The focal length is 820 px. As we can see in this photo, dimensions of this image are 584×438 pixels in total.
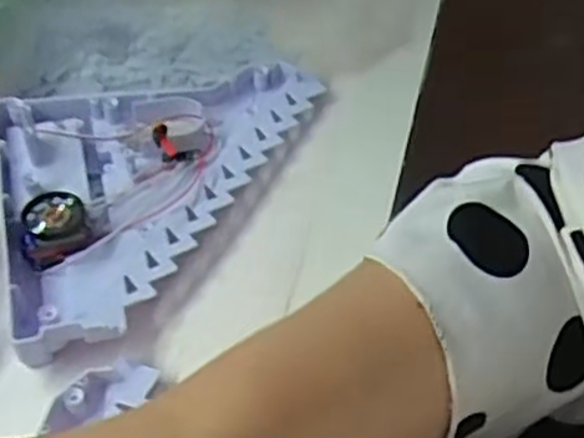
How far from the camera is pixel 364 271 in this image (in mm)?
288

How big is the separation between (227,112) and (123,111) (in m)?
0.05

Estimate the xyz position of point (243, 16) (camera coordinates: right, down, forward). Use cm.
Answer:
(-2.6, -10.9, 44.6)

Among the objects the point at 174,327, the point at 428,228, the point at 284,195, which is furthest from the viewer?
the point at 284,195

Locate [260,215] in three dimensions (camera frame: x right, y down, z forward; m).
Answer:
(-0.014, -0.001, 0.374)

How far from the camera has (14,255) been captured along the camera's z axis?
349 mm

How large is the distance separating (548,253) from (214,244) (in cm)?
14.3

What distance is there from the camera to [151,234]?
35.8cm

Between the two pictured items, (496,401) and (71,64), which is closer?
(496,401)

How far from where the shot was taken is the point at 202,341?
337mm

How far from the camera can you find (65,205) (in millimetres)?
352

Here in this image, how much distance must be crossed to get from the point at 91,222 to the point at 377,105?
0.16m

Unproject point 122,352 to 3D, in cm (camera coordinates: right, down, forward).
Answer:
(-6.7, 5.3, 32.9)

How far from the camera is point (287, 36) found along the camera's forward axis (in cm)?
44.5

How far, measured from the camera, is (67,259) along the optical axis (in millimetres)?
350

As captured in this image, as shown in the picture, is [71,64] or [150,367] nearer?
[150,367]

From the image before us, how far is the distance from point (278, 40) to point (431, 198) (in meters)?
0.17

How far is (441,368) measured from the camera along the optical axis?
0.885 feet

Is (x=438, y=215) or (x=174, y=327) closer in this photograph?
(x=438, y=215)

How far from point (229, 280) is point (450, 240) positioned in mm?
108

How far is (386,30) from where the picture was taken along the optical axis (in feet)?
1.44

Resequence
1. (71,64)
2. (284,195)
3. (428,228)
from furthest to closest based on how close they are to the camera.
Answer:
(71,64), (284,195), (428,228)

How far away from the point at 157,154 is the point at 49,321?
3.94 inches
